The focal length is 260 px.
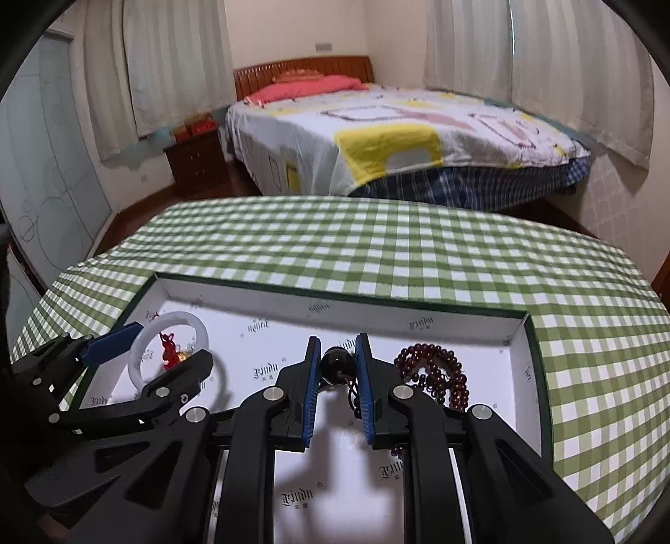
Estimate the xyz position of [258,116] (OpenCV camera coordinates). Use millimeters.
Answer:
(-314, -645, 829)

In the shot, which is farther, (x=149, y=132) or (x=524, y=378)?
(x=149, y=132)

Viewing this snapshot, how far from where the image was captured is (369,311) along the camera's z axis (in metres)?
0.175

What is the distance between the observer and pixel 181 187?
1.733 meters

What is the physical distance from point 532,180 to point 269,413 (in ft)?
3.224

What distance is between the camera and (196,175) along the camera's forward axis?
173.4cm

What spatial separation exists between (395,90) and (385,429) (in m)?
2.241

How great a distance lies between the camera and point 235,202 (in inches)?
16.78

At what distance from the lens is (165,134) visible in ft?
5.277

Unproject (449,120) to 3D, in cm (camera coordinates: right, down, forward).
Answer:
(28.7, -41.3, 52.4)

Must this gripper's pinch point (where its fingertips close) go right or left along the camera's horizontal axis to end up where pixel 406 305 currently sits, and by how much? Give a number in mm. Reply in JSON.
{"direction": "right", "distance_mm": 44}

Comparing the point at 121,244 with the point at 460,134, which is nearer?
the point at 121,244

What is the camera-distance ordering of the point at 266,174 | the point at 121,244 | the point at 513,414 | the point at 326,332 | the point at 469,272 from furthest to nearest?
the point at 266,174 > the point at 121,244 > the point at 469,272 > the point at 326,332 > the point at 513,414

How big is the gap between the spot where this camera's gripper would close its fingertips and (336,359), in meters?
0.016

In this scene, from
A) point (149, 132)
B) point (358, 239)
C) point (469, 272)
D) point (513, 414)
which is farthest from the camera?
point (149, 132)

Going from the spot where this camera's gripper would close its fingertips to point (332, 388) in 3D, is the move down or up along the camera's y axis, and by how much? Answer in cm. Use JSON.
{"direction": "down", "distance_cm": 3.5}

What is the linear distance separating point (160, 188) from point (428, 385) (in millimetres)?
2662

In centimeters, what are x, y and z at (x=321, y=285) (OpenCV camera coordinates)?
(-1.5, 0.5, 23.4)

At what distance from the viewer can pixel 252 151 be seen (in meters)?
1.004

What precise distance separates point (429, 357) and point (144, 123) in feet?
8.084

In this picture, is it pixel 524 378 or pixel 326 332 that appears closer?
pixel 524 378

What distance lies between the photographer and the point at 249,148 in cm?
110.0

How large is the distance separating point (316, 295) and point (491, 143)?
617 millimetres

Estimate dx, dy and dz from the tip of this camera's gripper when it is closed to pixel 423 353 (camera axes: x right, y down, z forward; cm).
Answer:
(5.4, 1.2, 2.8)

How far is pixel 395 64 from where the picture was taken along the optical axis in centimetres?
173.2

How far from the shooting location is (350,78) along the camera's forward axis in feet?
5.447

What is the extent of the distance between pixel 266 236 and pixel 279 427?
0.296 meters
